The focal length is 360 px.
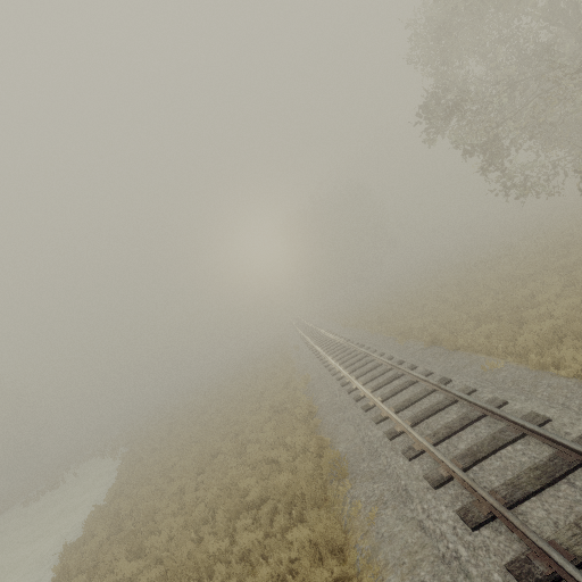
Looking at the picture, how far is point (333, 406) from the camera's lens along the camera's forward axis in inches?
565

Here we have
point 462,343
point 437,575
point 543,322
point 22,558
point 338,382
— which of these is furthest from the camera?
point 22,558

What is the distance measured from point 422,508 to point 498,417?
8.30ft

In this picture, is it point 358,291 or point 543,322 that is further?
point 358,291

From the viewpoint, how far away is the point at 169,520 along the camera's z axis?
12122 millimetres

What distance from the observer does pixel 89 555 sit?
13572 millimetres

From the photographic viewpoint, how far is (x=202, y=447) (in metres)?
18.7

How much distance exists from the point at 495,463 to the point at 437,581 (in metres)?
2.29

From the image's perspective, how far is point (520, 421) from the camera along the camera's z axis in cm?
714

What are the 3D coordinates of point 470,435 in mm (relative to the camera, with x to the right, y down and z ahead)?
(3651, 2943, 7931)

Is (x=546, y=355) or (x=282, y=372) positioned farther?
(x=282, y=372)

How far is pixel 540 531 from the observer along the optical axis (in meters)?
5.20

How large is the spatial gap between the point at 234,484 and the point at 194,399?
86.2 feet

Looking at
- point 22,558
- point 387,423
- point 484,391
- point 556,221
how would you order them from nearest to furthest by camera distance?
point 484,391, point 387,423, point 22,558, point 556,221

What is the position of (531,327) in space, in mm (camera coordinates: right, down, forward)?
(7770, 1149, 12388)

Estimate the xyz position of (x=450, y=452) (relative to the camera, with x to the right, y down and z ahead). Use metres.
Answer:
(3.16, 3.20, 7.72)

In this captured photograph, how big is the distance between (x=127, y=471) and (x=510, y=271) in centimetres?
2485

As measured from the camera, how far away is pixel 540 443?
22.0 ft

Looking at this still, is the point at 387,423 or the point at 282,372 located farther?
the point at 282,372

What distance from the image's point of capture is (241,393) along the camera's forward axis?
2738 centimetres

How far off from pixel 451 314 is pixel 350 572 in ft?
47.0
